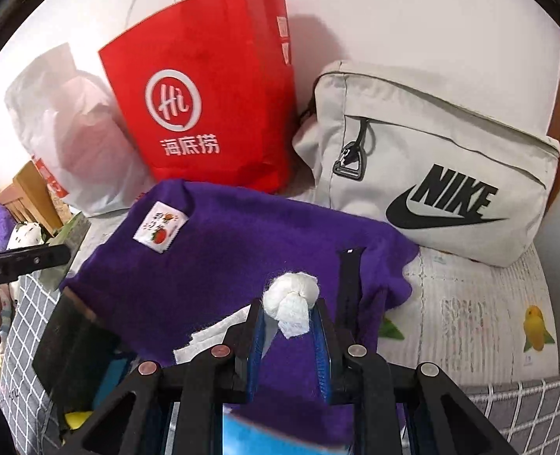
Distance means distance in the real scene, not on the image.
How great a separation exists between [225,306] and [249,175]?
0.16 metres

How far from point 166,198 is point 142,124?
11.7cm

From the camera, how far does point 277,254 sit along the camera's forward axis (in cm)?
26.2

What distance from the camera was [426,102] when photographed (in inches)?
6.95

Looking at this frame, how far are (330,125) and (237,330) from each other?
22.5 centimetres

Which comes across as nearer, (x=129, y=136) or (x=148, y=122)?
(x=148, y=122)

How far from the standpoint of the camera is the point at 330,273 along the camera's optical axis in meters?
0.24

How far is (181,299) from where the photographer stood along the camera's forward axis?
9.25 inches

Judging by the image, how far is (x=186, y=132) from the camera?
10.56 inches

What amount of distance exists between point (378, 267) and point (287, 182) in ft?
0.56

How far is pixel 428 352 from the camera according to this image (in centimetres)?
16.7

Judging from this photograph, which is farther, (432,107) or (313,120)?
(313,120)

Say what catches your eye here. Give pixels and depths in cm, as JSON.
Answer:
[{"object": "beige bag", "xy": [432, 165], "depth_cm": 18.8}, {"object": "knotted white cloth ball", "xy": [291, 293], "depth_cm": 10.1}]

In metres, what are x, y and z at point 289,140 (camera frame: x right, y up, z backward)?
(0.011, 0.113, -0.296)

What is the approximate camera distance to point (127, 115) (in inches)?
10.60

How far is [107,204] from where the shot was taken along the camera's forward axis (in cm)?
33.4

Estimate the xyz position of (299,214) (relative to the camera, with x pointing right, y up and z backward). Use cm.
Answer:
(2.1, 1.5, -26.6)

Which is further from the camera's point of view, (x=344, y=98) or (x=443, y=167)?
(x=344, y=98)
